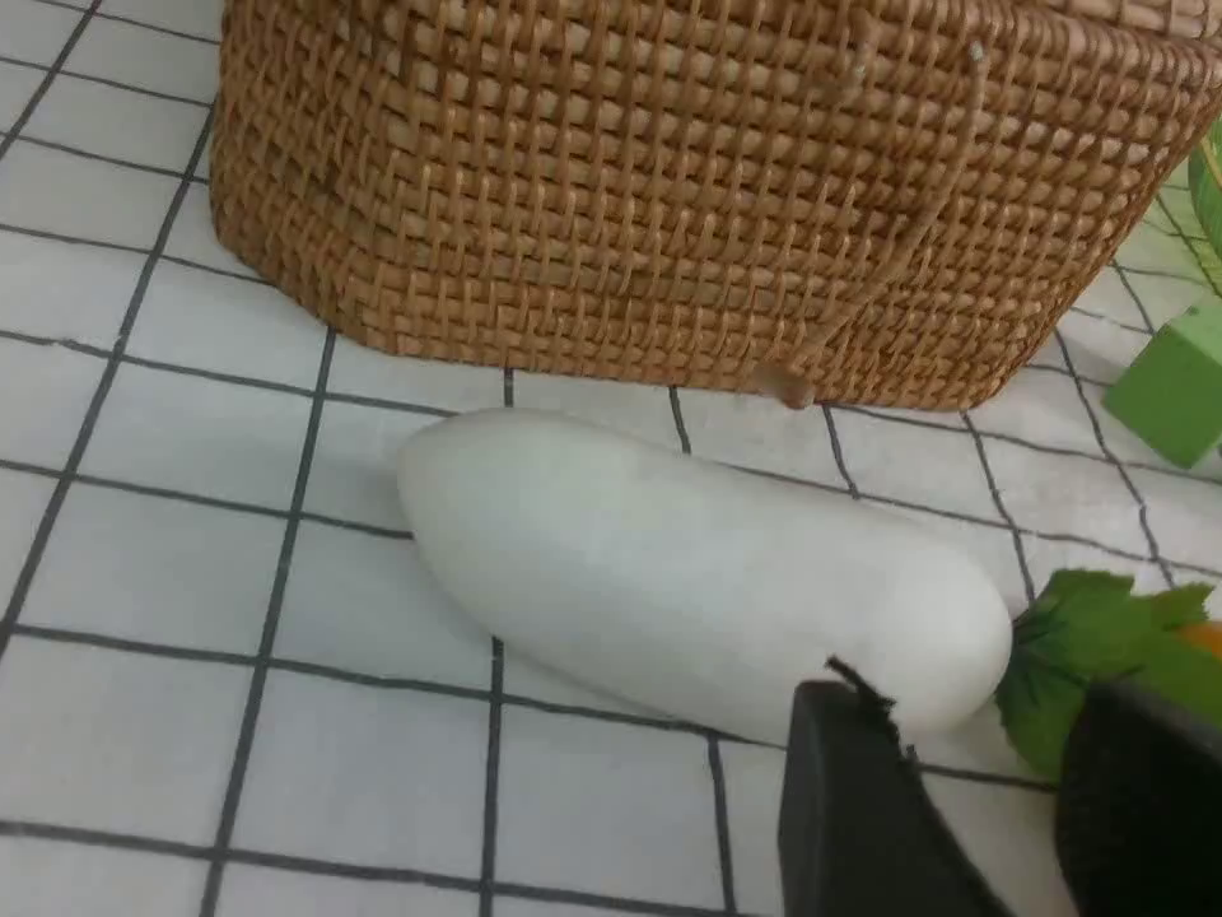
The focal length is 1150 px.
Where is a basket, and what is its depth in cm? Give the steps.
Location: (663, 192)
Endpoints: (211, 205), (1148, 205)
Size in the image = 1148 - 211 = 937 px
True size ≈ 24.6 cm
Depth = focal length · true size / size in the image = 1150 · 24.6 / 937 = 30.2 cm
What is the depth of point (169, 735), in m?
0.215
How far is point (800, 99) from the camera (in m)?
0.264
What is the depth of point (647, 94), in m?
0.257
